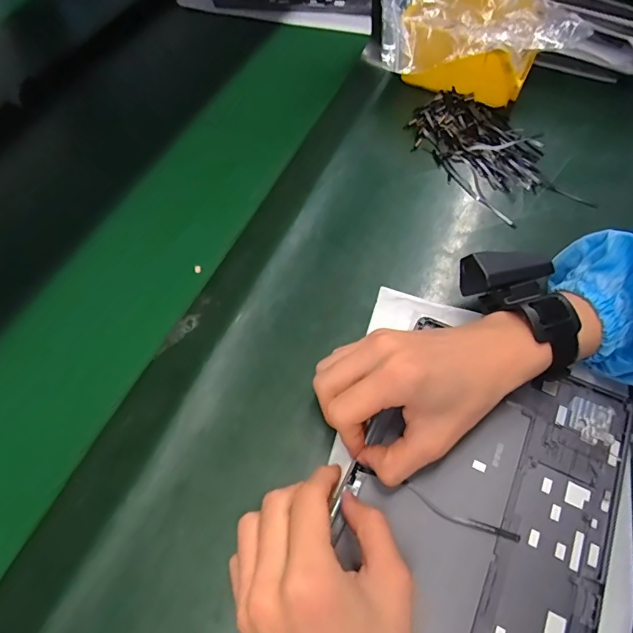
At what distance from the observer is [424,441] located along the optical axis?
0.273m

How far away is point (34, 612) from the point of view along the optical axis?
27.3 centimetres

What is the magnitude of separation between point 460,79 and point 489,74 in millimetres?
32

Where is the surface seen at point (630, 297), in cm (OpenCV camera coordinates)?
(21.7, -1.3, 28.6)

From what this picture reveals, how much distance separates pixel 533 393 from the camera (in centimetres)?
31.9

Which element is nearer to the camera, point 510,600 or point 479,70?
point 510,600

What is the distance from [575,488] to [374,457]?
0.139 meters

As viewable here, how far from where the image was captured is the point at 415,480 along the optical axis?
302mm

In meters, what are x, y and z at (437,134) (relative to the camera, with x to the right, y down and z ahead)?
(0.130, -0.194, 0.452)

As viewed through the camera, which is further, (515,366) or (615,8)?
(615,8)

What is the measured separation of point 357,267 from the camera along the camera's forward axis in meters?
0.387

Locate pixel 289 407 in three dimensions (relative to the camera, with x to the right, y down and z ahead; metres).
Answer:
(-0.019, 0.066, 0.329)

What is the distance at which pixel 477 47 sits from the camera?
1.300 ft

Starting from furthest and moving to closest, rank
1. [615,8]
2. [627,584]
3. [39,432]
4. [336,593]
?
[615,8] > [39,432] > [627,584] > [336,593]

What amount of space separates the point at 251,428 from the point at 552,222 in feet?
1.080

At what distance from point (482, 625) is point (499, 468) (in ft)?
0.297

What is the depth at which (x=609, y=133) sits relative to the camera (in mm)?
469

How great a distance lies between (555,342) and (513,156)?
0.757 feet

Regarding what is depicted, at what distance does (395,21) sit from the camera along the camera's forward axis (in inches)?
16.48

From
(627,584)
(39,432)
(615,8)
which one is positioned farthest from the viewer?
(615,8)

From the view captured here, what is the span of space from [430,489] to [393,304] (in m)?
0.144

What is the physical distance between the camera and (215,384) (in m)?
0.341
